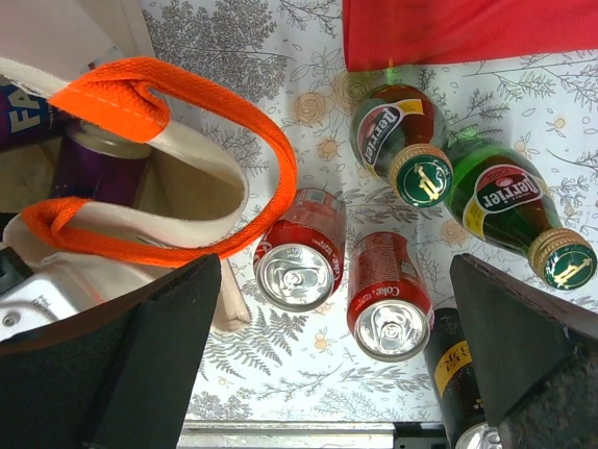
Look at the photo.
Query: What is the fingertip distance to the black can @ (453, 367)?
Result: 234 mm
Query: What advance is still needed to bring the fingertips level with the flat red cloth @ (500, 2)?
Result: 234 mm
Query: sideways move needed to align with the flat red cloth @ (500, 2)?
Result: 124 mm right
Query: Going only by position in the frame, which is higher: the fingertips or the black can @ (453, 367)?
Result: the fingertips
